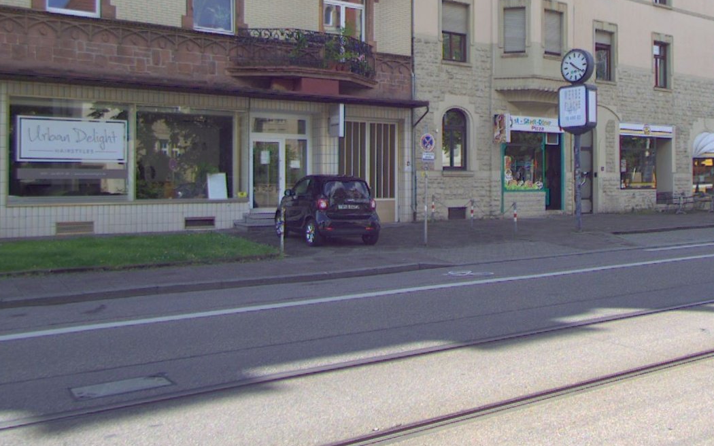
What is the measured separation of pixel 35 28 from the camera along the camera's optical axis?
611 inches

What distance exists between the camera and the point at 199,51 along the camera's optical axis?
690 inches

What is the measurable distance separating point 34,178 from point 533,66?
15779mm

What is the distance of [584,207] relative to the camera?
25.5m

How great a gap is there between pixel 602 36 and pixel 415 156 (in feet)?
35.4

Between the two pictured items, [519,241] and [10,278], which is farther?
[519,241]

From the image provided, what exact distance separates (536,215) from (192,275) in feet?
47.4

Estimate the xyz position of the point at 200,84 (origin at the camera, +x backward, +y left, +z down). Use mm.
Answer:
(-16656, 3883, -3318)

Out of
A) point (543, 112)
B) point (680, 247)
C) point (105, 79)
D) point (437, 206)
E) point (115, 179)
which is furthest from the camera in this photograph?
point (543, 112)

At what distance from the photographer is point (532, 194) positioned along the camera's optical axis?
78.8ft

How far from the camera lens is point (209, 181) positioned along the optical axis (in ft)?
59.4

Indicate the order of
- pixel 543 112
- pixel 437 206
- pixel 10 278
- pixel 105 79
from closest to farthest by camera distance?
pixel 10 278 → pixel 105 79 → pixel 437 206 → pixel 543 112

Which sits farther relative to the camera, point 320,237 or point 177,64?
point 177,64

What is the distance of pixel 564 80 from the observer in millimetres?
18895

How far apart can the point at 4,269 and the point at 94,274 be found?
129 centimetres

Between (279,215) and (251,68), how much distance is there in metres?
4.18

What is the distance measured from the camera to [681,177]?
2882 centimetres

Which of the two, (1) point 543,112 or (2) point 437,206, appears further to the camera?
(1) point 543,112

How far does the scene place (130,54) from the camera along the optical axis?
16617 mm

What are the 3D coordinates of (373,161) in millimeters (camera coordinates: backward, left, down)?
(-20821, -536, -1858)

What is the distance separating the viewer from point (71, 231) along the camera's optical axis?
15918mm

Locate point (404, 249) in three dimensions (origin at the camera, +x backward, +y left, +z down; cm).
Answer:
(-1411, -102, 53)

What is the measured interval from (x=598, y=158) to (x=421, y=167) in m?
8.70
